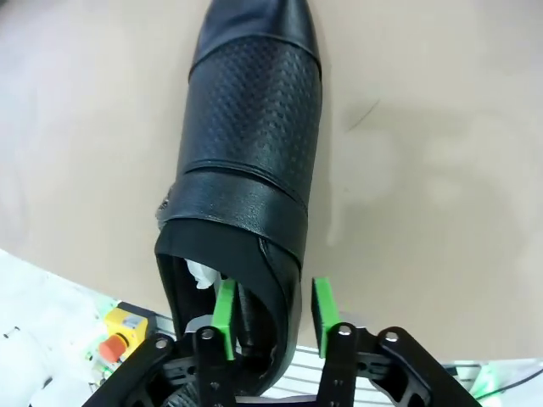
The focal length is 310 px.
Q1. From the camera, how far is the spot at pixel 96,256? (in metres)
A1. Looks like 0.279 metres.

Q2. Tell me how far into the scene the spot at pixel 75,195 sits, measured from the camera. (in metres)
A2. About 0.267 metres from the camera.

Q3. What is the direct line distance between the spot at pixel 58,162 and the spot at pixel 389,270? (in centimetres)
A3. Approximately 32.2 centimetres.

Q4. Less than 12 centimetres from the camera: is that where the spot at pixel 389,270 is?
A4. nope

